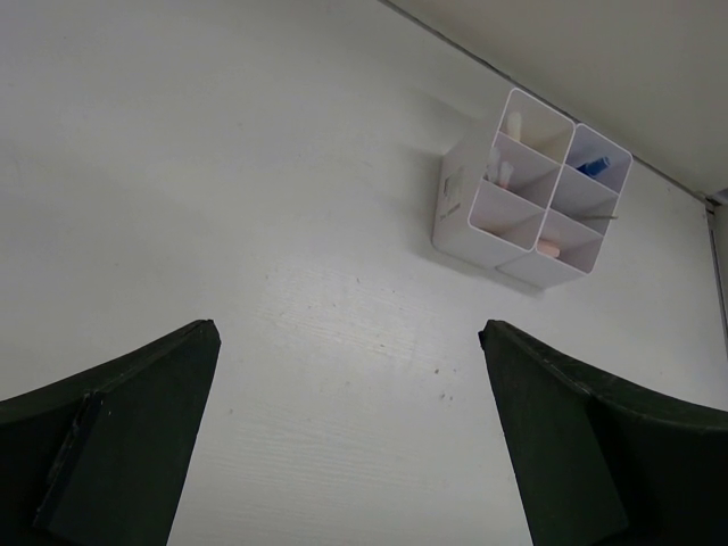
the spot at (243, 416) / the spot at (638, 403) distance (m): 0.363
measured distance the spot at (420, 185) to the spot at (603, 35) (m): 0.371
deeper object, the spot at (590, 160) vs the spot at (243, 416): spot at (590, 160)
the spot at (673, 267) distance from viewpoint (m): 0.752
the spot at (603, 35) rearward offset from the spot at (638, 403) (m): 0.561
viewer distance to the spot at (712, 57) (m): 0.634
the spot at (420, 185) z-depth (m): 0.557
